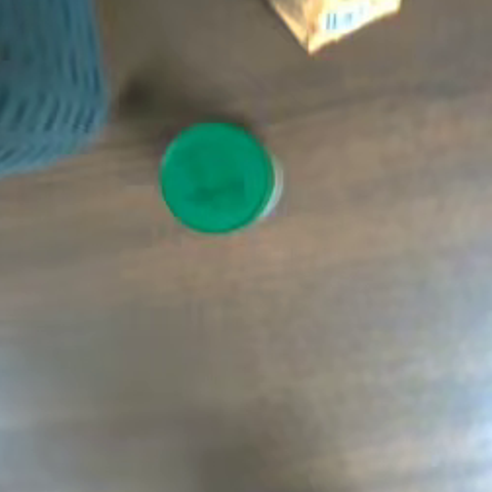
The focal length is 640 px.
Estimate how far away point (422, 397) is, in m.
0.43
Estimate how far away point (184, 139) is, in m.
0.37
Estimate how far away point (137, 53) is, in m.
0.47
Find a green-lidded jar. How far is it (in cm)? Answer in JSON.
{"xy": [219, 168], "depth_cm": 37.1}
